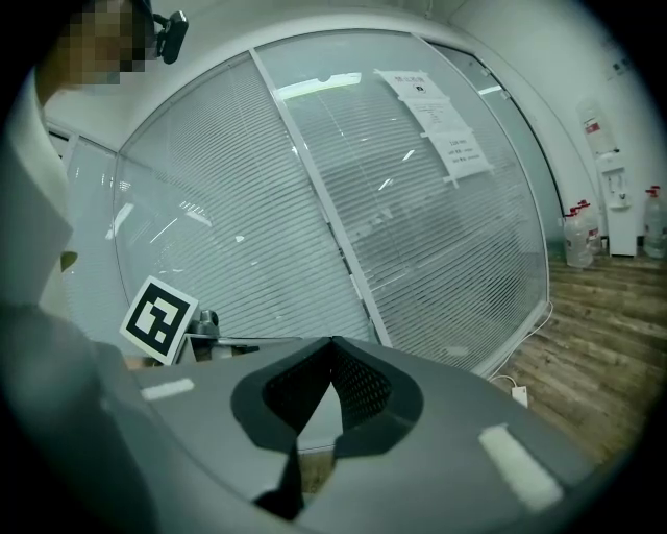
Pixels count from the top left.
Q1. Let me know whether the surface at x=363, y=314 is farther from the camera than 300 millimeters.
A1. yes

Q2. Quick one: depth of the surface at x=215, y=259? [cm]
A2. 52.8

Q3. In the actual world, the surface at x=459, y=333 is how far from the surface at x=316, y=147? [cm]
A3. 99.3

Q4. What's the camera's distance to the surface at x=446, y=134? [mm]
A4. 497

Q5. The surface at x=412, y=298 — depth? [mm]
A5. 556

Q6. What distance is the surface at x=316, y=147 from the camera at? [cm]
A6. 51.2

